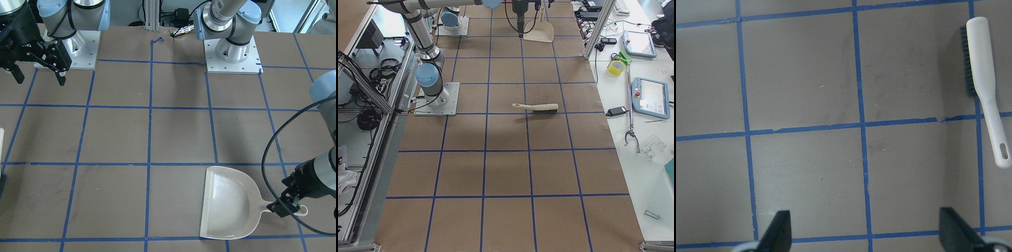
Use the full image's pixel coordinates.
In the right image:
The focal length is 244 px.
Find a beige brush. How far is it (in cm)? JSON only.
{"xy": [983, 79], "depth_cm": 44.4}
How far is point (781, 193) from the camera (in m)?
0.523
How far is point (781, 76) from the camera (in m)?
0.511
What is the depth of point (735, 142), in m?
0.521
